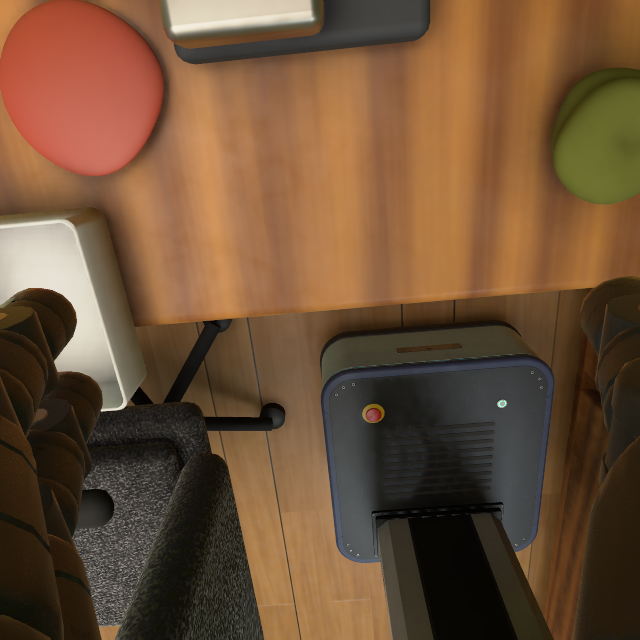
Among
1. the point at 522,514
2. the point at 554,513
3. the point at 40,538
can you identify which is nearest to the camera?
the point at 40,538

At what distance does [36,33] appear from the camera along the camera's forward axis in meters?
0.303

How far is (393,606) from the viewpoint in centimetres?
91.3

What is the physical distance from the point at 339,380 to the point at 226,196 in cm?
66.0

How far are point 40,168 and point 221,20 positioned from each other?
0.606 ft

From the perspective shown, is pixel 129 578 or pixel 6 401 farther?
pixel 129 578

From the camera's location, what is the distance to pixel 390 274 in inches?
14.86

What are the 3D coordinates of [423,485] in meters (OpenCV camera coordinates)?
(0.235, 0.375, 1.072)

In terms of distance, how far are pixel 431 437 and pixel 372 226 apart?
76.1 cm

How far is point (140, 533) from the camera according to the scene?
796mm

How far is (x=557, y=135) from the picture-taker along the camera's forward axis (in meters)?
0.313

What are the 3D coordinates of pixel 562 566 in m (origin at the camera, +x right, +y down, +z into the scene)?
(0.675, 0.686, 1.315)

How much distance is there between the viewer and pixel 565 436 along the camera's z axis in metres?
1.335

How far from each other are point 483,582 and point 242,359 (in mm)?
736

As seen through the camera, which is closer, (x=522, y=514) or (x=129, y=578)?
(x=129, y=578)

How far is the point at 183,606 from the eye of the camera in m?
0.485

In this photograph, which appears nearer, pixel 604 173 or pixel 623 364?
pixel 623 364

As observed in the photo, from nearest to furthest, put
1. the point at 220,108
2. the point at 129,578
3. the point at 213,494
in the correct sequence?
the point at 220,108
the point at 213,494
the point at 129,578

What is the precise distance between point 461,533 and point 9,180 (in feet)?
3.419

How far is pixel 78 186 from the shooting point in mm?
351

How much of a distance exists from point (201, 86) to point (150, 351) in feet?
3.301

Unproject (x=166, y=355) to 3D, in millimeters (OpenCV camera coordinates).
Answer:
(-402, 93, 1237)

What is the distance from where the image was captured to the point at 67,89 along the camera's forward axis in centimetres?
31.0
